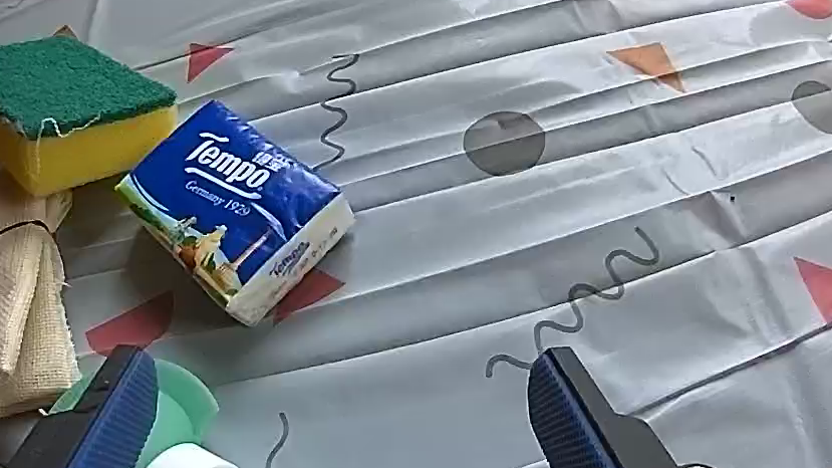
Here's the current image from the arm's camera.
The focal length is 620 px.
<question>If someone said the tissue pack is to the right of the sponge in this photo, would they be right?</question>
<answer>yes</answer>
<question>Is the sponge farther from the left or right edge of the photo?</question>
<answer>right</answer>
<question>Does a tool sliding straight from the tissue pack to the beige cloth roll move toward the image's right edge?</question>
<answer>no</answer>
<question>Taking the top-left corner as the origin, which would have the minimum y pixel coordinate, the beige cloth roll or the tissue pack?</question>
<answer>the tissue pack</answer>
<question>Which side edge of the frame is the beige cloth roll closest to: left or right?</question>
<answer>left</answer>
